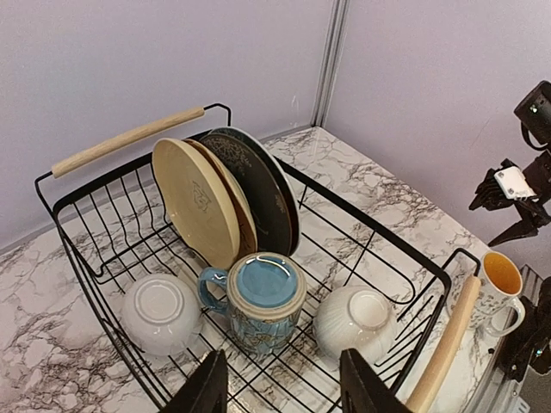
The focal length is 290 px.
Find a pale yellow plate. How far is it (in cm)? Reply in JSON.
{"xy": [198, 201], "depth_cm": 40.2}
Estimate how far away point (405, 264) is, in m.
0.503
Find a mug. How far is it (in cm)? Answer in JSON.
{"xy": [500, 277], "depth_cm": 38.5}
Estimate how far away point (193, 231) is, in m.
0.440
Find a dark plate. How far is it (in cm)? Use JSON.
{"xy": [259, 174], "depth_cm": 34.3}
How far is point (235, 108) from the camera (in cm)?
65.6
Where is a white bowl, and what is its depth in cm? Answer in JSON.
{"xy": [161, 311], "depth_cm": 30.7}
